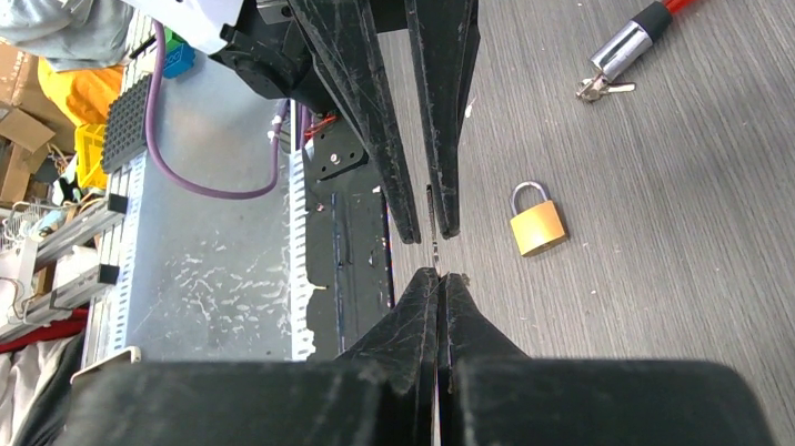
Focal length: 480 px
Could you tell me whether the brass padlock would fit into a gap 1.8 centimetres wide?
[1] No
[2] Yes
[1] No
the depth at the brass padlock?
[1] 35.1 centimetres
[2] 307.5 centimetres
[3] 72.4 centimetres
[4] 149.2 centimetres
[1] 35.1 centimetres
